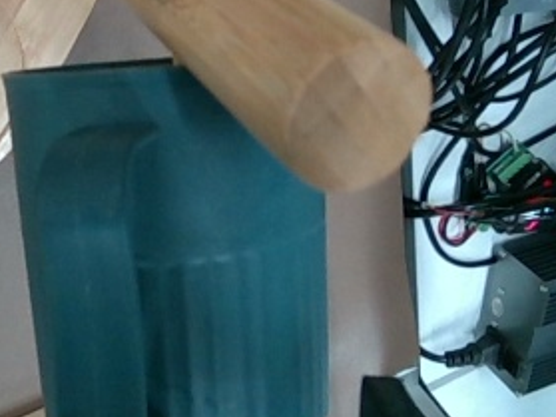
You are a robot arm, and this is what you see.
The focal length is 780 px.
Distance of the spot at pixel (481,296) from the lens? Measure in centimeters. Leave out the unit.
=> 67.0
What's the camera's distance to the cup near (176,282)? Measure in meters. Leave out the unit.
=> 0.164
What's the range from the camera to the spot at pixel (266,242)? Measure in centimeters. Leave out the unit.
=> 16.9
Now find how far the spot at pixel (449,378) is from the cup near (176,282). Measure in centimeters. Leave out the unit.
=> 59.0
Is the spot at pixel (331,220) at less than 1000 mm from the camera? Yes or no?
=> yes
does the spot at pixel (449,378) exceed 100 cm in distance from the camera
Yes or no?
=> no
